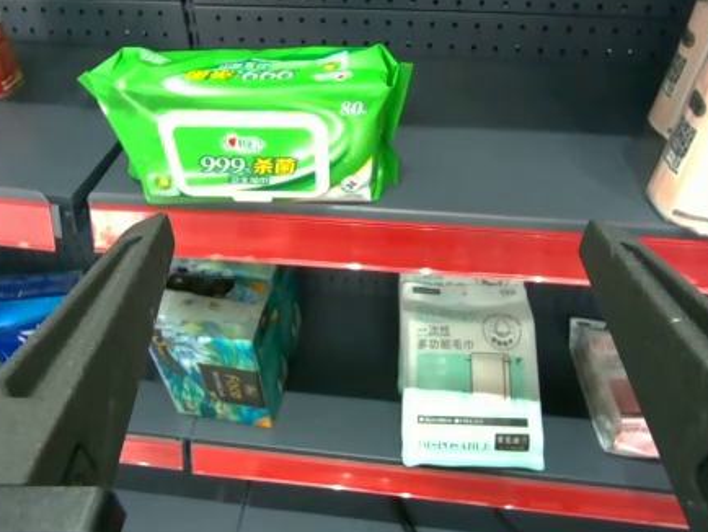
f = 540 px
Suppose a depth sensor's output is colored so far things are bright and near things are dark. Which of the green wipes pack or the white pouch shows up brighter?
the white pouch
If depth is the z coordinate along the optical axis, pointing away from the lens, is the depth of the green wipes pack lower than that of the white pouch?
yes
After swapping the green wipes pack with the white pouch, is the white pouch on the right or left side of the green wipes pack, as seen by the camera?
left
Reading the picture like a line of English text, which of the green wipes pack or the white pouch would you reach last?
the white pouch
